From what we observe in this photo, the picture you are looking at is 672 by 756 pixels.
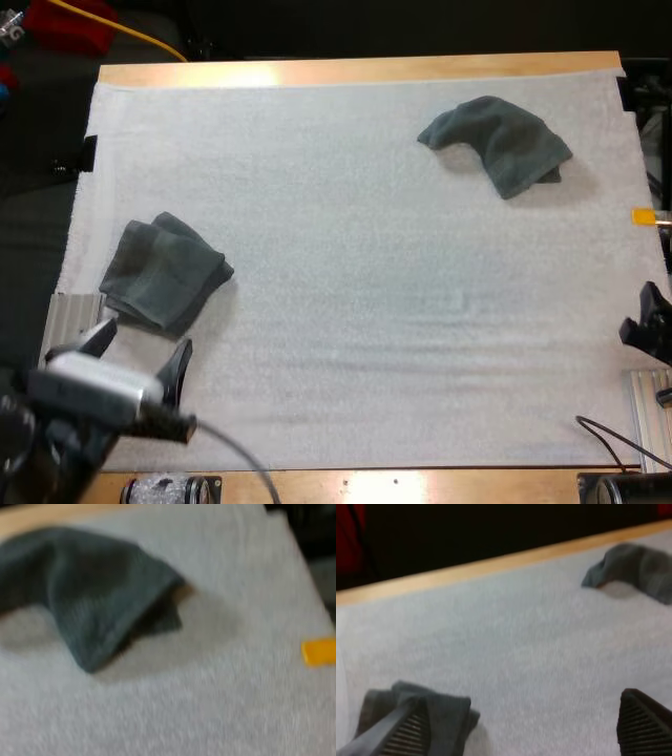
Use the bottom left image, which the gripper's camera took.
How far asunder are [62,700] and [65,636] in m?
0.061

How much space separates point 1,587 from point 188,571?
19.7 centimetres

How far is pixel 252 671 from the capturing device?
47.9 cm

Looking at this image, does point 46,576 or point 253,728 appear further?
point 46,576

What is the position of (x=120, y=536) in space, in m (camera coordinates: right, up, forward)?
(-0.055, 0.110, 0.623)

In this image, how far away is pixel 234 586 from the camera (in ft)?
1.809

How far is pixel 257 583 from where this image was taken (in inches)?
21.53

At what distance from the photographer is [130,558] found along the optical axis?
0.551m

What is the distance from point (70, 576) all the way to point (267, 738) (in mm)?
256

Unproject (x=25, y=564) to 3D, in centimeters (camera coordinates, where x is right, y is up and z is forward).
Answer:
(-14.7, 6.8, 55.6)

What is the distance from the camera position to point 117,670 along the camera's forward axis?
0.511m

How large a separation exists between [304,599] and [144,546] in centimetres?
19.4

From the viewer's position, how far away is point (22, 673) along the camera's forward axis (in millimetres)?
536

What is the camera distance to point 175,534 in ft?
1.995

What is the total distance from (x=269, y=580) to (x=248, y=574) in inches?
0.95

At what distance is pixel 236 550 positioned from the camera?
58.0 cm

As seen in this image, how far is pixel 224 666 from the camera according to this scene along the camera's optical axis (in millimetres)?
488

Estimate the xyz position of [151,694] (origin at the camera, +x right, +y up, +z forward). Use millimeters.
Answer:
(-15, -60, 486)

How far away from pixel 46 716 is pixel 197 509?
302 millimetres
